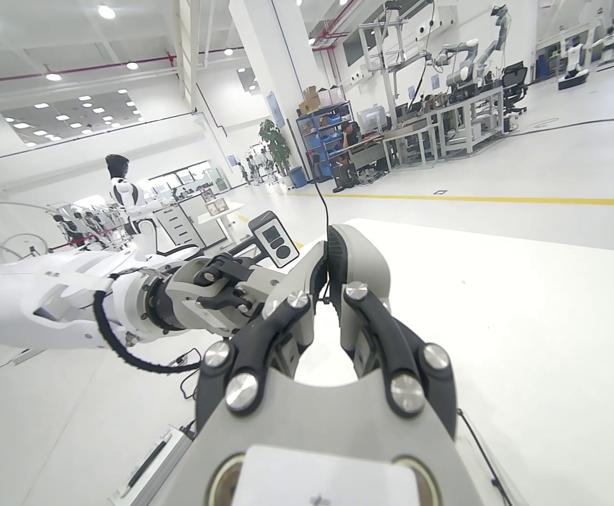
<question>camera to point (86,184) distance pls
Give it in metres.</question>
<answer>I'd say 5.850 m.</answer>
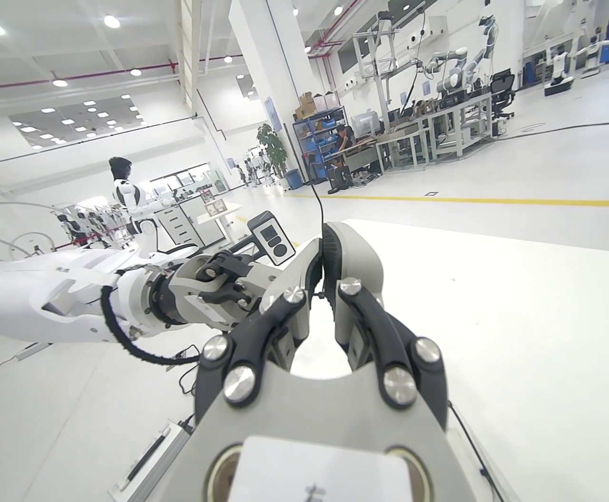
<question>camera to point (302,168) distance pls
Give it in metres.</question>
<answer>I'd say 5.109 m.</answer>
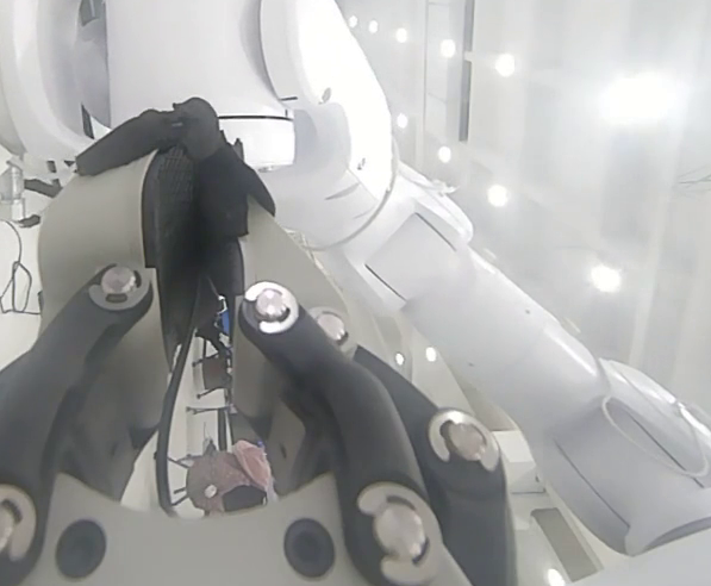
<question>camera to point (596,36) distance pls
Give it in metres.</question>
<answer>I'd say 4.942 m.</answer>
